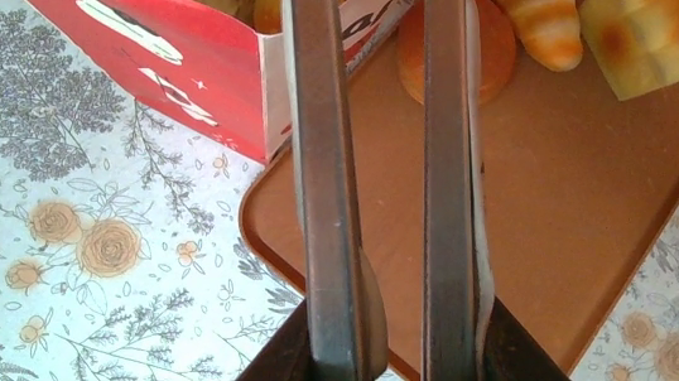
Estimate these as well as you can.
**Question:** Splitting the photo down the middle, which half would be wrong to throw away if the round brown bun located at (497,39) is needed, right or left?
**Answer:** right

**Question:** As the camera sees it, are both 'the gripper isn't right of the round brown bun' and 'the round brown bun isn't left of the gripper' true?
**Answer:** yes

